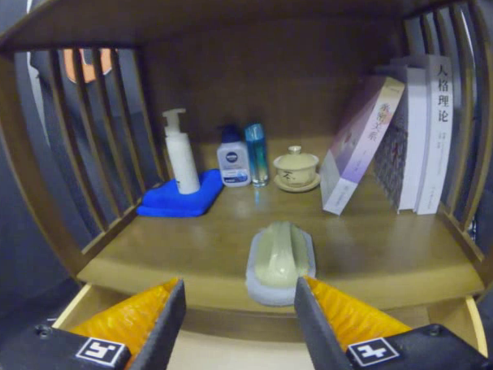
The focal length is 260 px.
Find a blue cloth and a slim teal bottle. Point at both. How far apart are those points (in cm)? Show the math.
Blue cloth: pixel (164, 204), depth ≈ 45.7 cm
Slim teal bottle: pixel (254, 131), depth ≈ 47.1 cm
Difference across the image ≈ 22.3 cm
Depth difference = 47.1 - 45.7 = 1.4 cm
Total distance = √(difference across the image² + depth difference²) = √(22.3² + 1.4²) = 22.3 cm
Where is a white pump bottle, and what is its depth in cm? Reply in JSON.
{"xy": [179, 147], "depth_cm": 47.5}
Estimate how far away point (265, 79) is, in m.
0.461
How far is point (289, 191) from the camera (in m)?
0.484
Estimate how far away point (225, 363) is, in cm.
26.2
